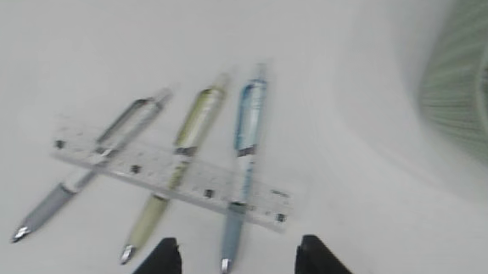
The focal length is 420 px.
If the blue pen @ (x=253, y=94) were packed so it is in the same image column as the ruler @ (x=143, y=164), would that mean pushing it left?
yes
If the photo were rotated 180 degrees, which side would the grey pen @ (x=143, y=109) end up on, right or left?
right
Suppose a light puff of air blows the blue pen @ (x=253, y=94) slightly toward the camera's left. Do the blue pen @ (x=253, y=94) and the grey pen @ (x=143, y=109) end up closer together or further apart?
closer together
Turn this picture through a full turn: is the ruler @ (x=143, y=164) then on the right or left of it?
left
